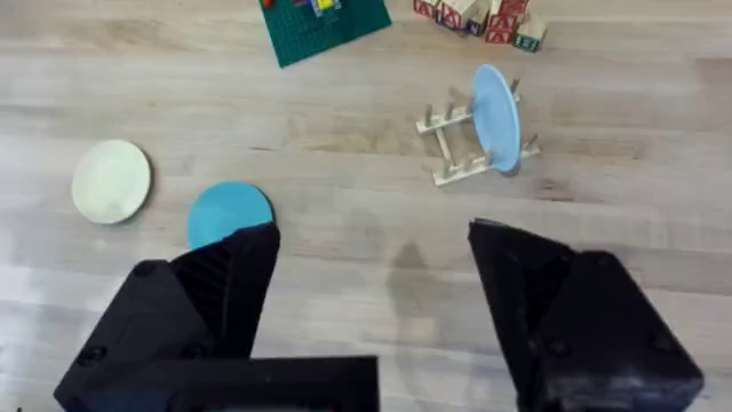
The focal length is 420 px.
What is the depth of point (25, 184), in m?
0.592
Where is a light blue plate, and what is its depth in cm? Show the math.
Position in the image: (232, 207)
Endpoints: (188, 223), (263, 195)
Apparent span = sqrt((263 - 188)**2 + (223 - 195)**2) = 80 px
Physical span ~ 10.7 cm
Distance = focal length * physical span / apparent span = 420 * 10.7 / 80 = 56.2 cm
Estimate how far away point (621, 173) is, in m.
0.485
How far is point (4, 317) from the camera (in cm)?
56.2
